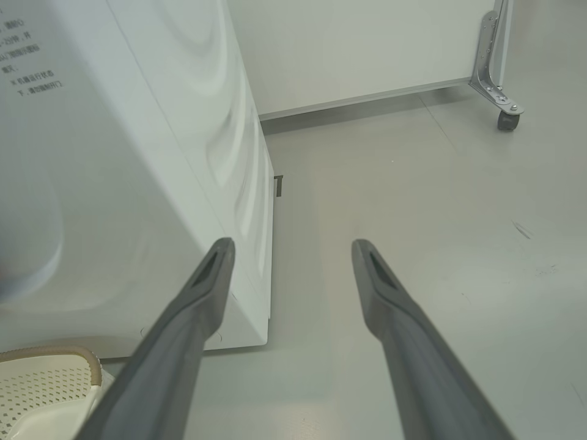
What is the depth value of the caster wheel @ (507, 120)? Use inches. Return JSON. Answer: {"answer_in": 27.7}
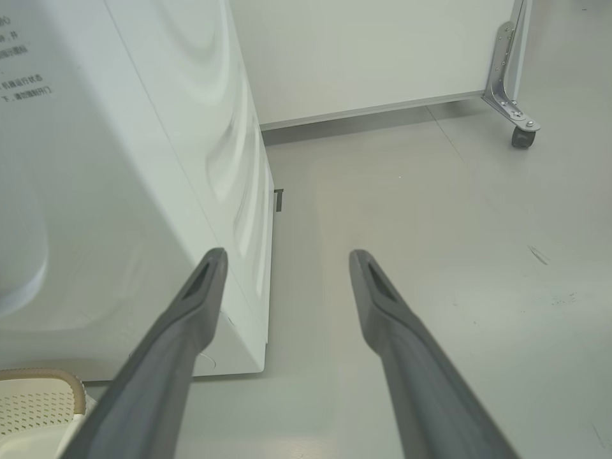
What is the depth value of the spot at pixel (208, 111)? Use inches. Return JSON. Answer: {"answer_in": 12.0}
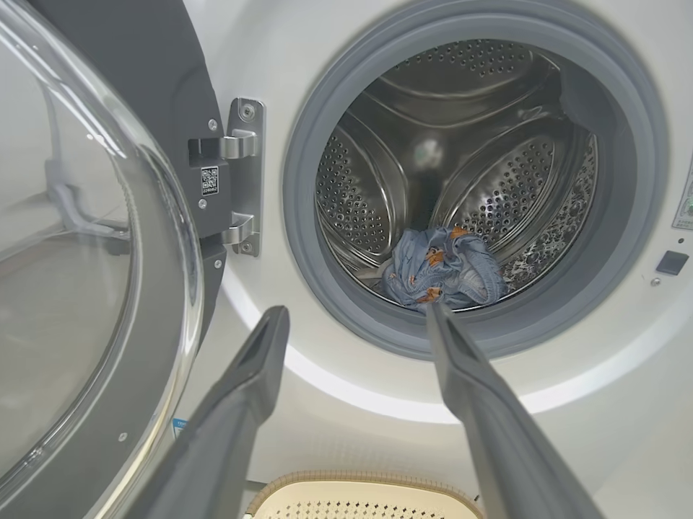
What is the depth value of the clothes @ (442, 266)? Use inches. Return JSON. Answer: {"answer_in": 15.6}
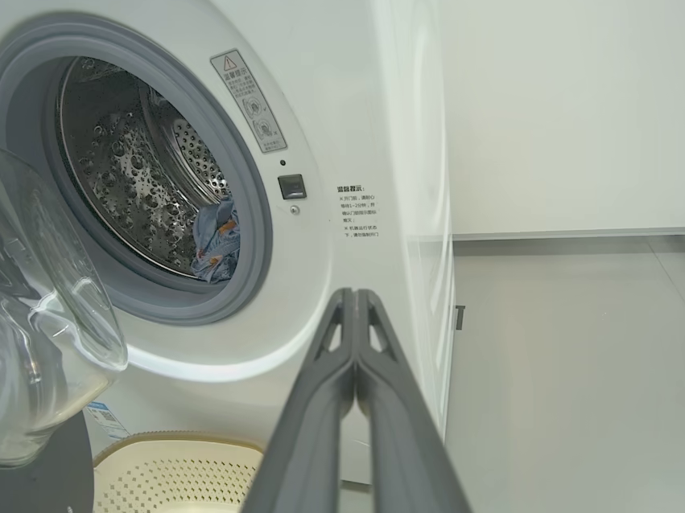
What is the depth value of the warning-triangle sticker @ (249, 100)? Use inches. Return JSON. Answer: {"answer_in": 11.6}
